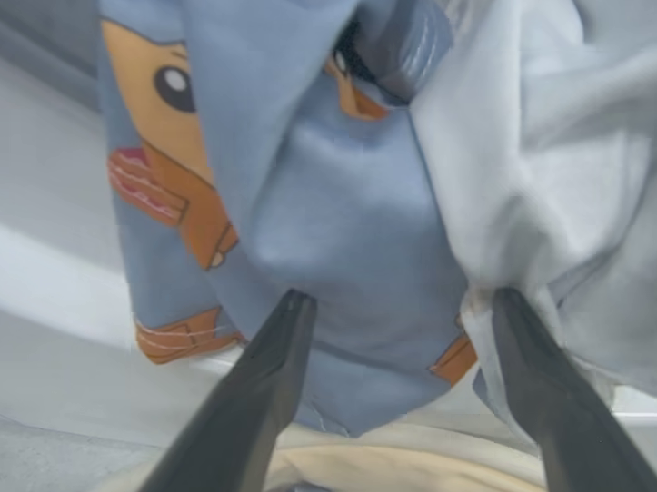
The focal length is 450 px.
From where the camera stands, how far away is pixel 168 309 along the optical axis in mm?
125

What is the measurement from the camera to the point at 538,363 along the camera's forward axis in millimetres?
75

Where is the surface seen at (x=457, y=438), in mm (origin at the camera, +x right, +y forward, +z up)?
(56, 190, -86)

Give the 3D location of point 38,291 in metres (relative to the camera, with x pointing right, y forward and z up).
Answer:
(-0.092, 0.162, -0.015)

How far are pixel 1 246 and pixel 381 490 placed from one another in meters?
0.186

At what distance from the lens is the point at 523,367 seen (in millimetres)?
77

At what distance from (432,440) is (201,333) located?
11.5cm

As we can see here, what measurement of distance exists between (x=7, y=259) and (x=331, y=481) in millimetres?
160

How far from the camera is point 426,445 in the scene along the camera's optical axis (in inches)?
7.45

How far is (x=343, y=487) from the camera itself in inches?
8.70

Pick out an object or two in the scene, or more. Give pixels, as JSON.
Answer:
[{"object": "clothes", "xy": [330, 206]}]

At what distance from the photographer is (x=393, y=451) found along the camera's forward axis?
0.192 meters

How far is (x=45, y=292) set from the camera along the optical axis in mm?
163

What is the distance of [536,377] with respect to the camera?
7.3cm

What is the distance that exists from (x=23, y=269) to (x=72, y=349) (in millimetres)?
35
